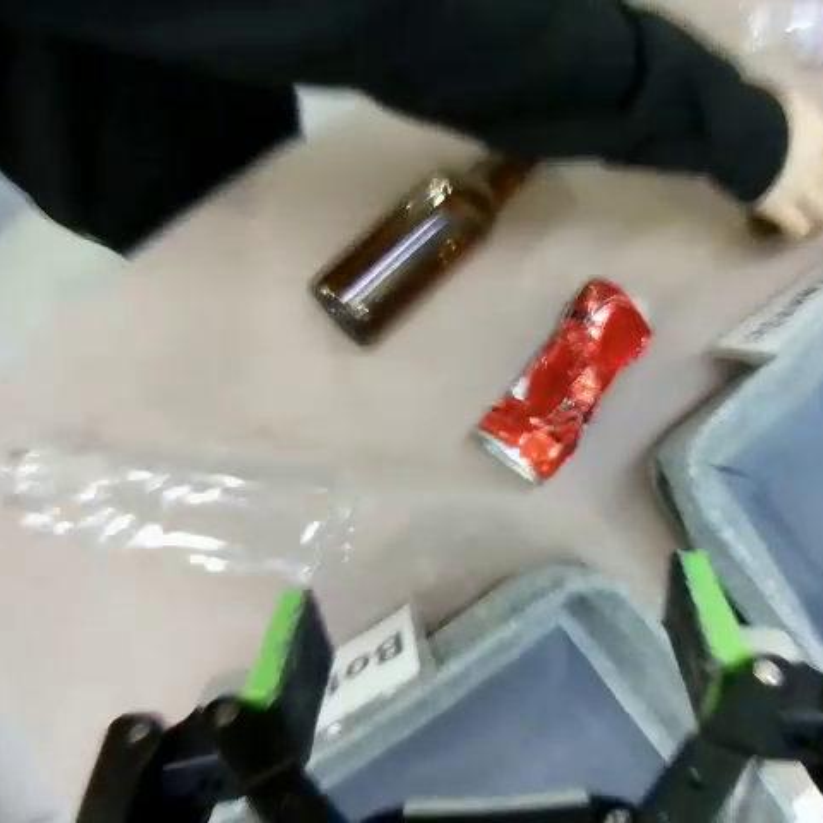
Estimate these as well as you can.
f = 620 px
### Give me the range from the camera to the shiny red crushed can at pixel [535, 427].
331 mm.

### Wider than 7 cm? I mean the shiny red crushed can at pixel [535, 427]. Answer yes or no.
No.

